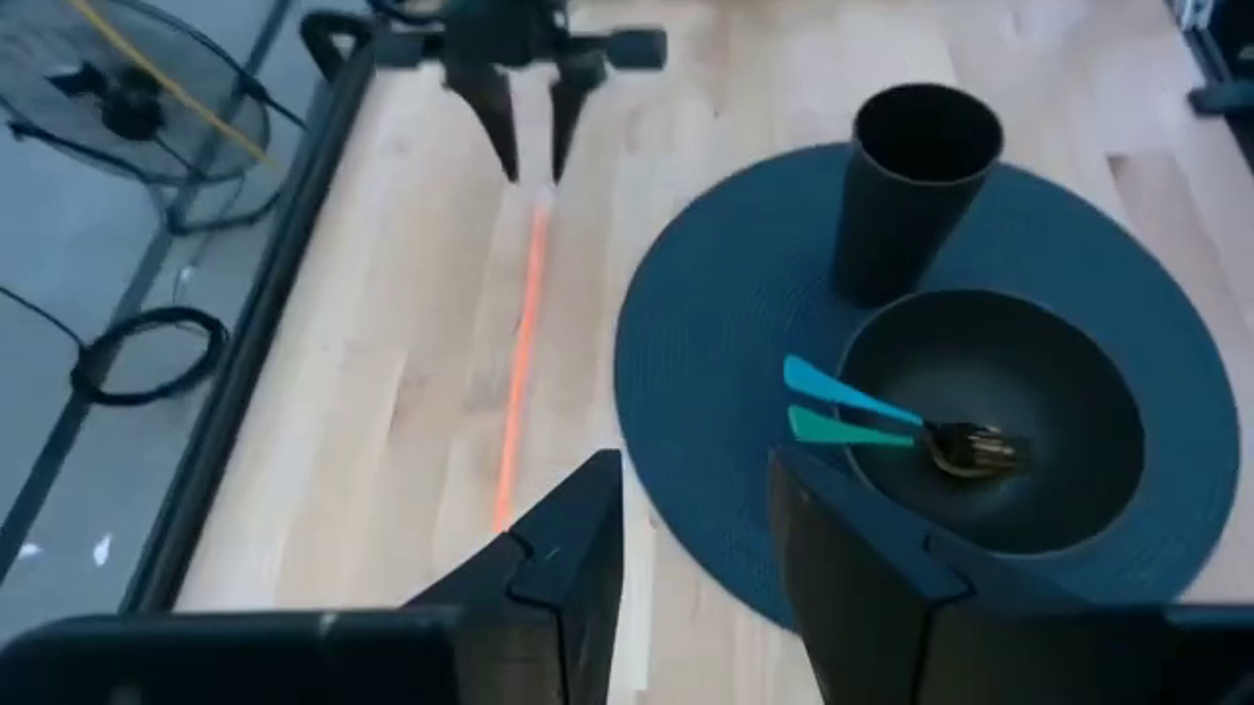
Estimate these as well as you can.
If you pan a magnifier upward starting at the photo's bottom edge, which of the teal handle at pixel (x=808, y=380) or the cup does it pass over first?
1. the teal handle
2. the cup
1. the teal handle
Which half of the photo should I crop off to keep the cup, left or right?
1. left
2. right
1. left
